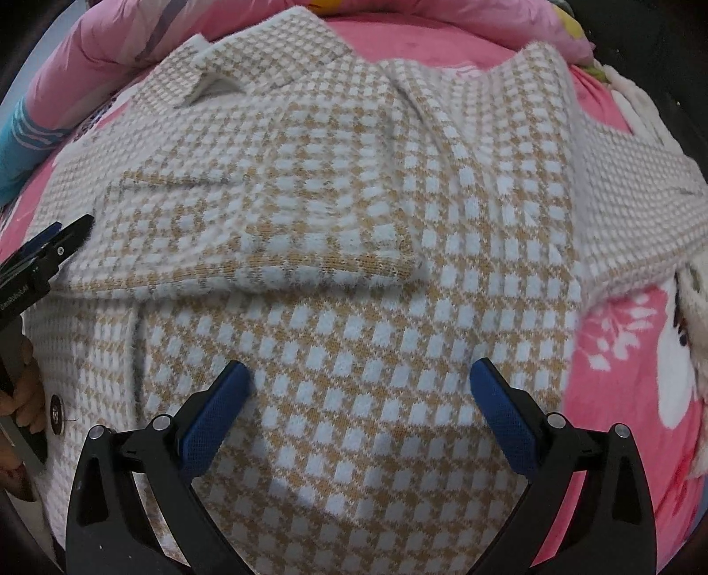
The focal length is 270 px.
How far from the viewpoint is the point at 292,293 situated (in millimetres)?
105

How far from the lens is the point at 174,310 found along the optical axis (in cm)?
10.0

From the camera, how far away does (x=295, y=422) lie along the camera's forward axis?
9.3cm

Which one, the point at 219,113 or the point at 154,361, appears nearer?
the point at 154,361

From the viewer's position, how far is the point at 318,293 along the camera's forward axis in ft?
0.345

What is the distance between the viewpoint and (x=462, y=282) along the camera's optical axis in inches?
4.07

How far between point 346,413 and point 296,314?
0.042m

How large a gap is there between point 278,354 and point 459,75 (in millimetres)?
238

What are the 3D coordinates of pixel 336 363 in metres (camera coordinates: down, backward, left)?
(0.027, -0.098, 0.009)

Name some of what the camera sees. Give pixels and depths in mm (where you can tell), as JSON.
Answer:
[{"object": "cardigan", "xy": [354, 266], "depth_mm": 95}, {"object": "dark button", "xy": [56, 414]}]

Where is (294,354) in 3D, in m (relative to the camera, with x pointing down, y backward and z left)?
(0.024, -0.100, 0.025)

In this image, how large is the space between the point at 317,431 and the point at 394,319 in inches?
2.05

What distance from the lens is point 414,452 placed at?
0.089 meters

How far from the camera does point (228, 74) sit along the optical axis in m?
0.151

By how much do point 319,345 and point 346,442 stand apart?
39 mm

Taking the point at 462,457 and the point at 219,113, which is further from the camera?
the point at 219,113

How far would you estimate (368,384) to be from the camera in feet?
0.318

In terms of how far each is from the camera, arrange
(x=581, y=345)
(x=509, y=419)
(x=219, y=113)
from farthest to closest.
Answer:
(x=219, y=113) > (x=581, y=345) > (x=509, y=419)
